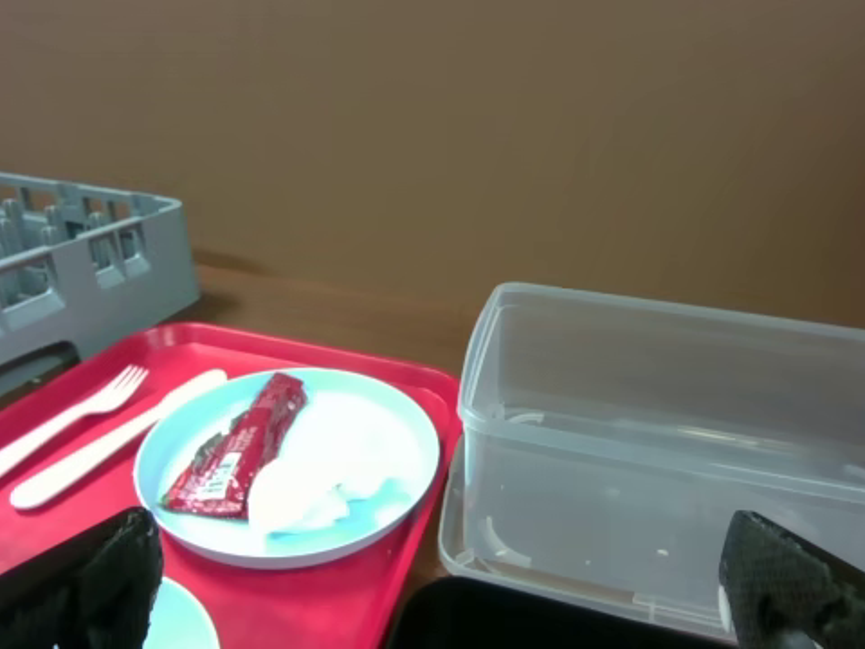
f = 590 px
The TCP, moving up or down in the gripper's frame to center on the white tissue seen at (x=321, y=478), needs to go 15.8cm down.
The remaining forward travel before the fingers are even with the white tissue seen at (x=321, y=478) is 20.7cm.
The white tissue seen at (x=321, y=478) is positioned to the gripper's left.
